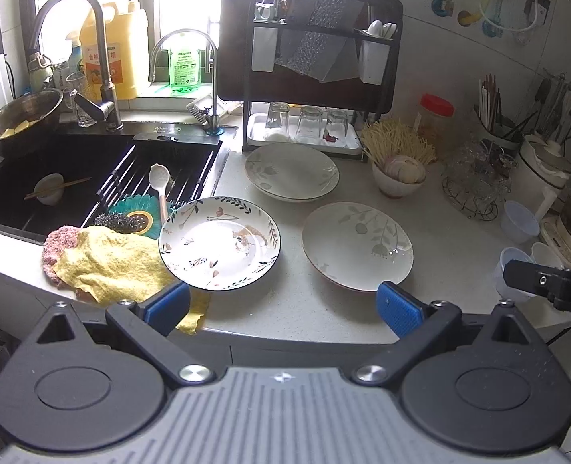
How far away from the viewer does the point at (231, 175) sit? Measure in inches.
23.9 in.
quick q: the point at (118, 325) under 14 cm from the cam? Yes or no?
Yes.
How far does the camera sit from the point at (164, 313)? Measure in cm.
11.3 cm.
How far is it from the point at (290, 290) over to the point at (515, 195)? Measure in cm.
67.1 cm.
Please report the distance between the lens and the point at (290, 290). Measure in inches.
17.3 in.
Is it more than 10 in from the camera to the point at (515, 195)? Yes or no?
Yes.
